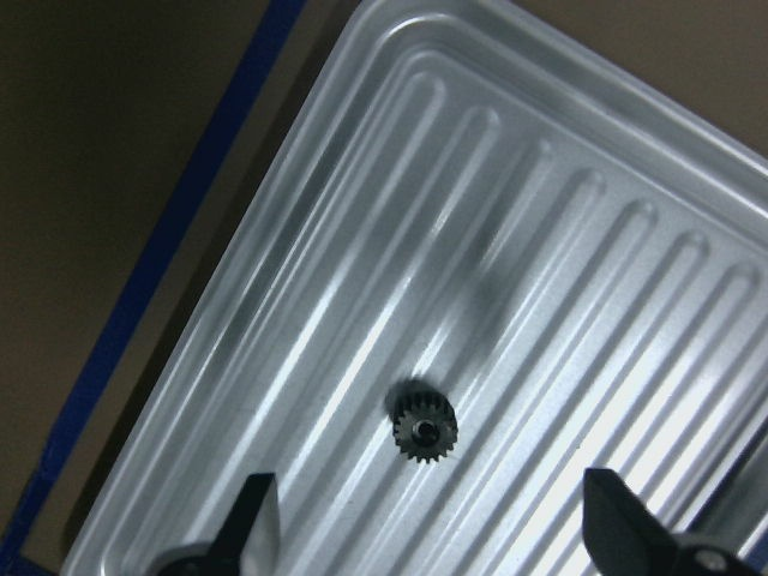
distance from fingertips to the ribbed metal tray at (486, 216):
0.089 meters
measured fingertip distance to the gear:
0.033 meters
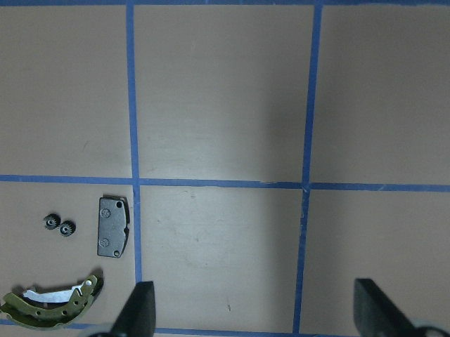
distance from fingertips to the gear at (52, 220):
0.412 meters
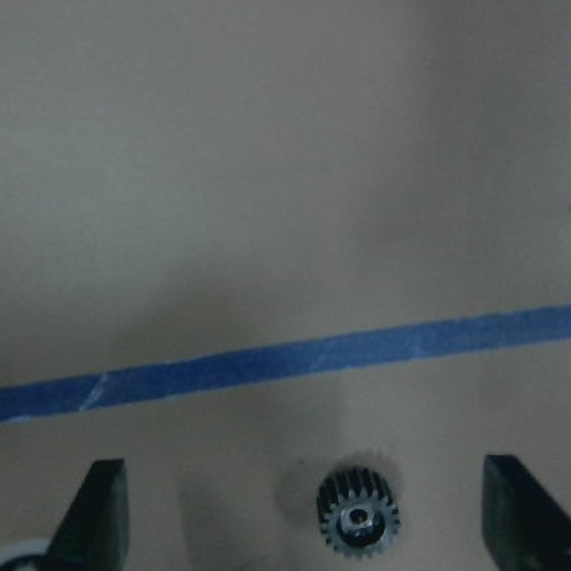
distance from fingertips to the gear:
0.026 meters
